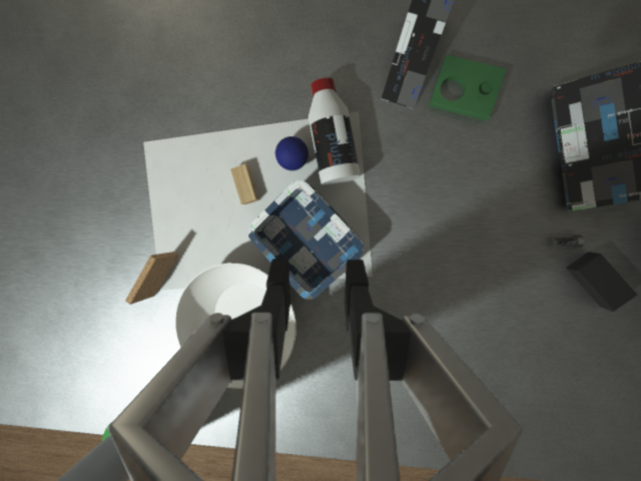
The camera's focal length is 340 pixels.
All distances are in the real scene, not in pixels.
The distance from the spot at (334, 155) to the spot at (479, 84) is 19.4 cm.
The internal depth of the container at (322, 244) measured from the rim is 3.5 cm.
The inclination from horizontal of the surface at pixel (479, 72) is 0°.
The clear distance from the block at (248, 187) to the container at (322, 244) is 2.5 cm.
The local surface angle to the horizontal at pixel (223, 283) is 41°.
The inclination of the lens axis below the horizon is 81°.
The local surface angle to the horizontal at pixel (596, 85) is 16°.
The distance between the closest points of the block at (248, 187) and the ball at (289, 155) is 4.4 cm.
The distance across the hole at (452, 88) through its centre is 2.9 cm.
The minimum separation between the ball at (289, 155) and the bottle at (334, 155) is 0.9 cm.
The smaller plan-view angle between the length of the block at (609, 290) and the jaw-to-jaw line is 49°.
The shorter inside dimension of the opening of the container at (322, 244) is 8.3 cm.
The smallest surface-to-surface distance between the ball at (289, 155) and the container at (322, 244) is 1.8 cm.
